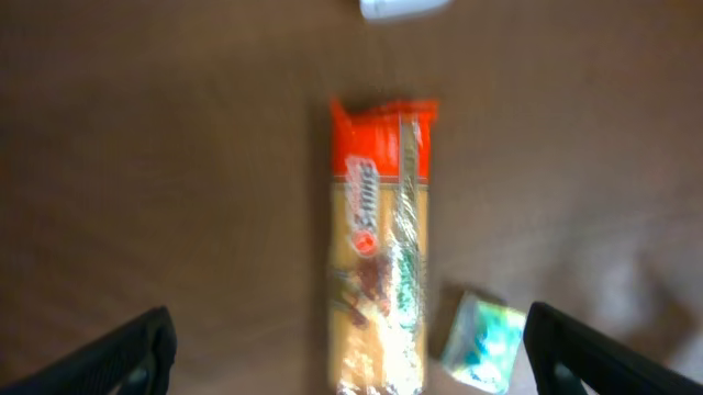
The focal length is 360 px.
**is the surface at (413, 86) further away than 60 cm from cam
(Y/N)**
N.

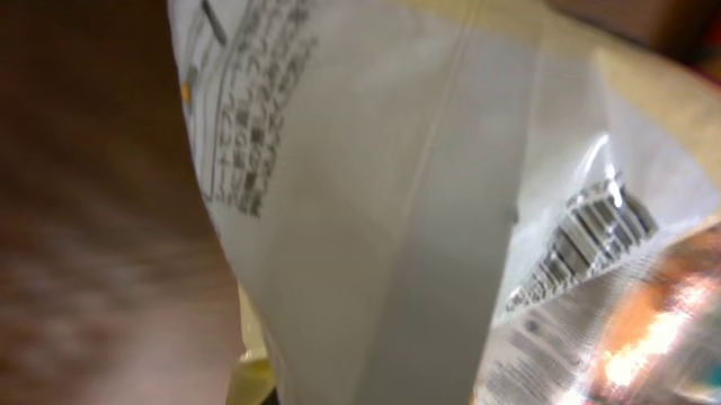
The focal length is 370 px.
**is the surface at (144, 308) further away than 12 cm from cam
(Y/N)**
Y.

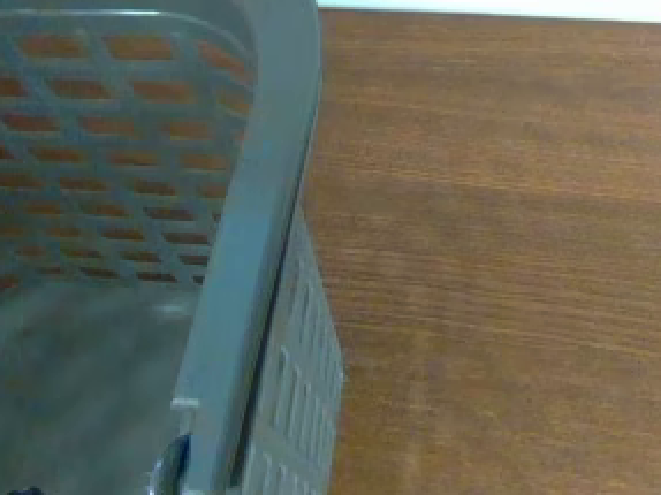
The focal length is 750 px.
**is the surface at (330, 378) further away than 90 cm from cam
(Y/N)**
N.

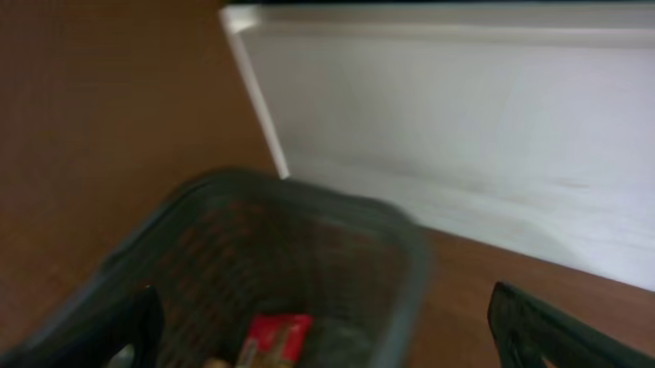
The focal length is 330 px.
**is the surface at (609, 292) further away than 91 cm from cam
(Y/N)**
N.

